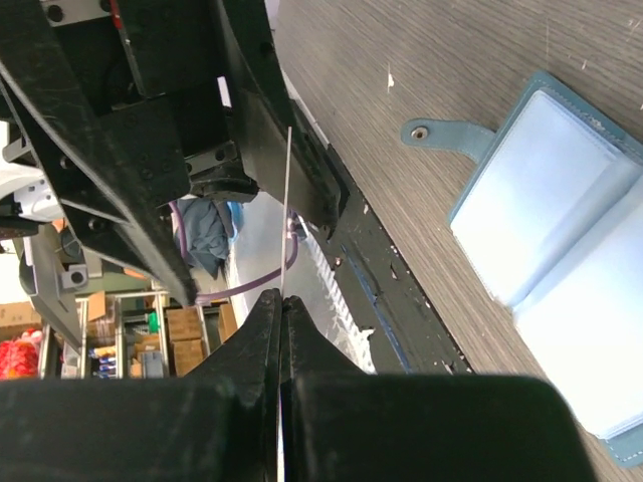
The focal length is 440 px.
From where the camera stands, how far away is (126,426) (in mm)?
30

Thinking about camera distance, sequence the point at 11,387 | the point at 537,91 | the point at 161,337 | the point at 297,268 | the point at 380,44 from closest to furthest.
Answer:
the point at 11,387 → the point at 537,91 → the point at 380,44 → the point at 297,268 → the point at 161,337

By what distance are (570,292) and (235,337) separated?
170 mm

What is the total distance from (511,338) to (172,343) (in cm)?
424.7

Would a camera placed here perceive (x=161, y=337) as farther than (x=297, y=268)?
Yes

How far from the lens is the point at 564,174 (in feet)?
0.673

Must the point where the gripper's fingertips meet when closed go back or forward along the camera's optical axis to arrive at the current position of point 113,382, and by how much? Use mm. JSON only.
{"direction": "back", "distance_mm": 116}

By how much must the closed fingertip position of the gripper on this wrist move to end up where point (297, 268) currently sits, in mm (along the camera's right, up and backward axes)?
(-18, -16, -420)

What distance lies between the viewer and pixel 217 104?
0.211 metres

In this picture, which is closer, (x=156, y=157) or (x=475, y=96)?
(x=156, y=157)

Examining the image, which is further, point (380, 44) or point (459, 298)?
point (380, 44)

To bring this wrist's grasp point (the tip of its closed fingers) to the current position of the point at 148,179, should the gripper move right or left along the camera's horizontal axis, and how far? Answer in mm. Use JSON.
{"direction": "left", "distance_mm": 67}

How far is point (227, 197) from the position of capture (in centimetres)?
45.9

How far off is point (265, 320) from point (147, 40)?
134 mm

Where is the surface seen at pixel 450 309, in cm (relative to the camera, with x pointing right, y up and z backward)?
(8.7, -4.7, -30.1)

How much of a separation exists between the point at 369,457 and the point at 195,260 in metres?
1.097

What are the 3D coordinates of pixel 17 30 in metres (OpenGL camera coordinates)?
(-0.100, 0.069, -0.135)

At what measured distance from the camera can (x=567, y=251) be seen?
207 mm

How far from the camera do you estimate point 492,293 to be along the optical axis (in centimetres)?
24.9

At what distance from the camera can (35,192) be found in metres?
0.433

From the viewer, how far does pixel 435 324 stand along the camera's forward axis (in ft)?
1.036

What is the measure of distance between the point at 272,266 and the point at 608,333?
540mm

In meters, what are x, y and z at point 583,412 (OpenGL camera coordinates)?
(0.116, -0.077, -0.200)

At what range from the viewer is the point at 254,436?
0.171 ft

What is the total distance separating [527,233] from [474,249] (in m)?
0.038

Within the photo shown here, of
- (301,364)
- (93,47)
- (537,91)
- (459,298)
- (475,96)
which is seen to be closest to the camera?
(301,364)

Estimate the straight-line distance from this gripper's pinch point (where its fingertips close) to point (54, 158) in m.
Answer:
0.107
